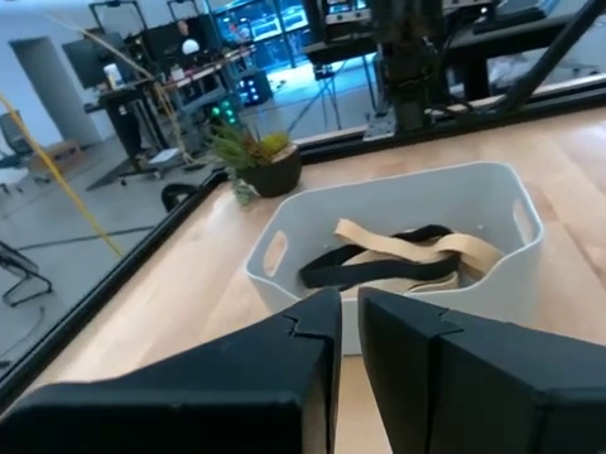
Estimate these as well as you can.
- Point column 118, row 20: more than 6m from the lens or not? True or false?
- False.
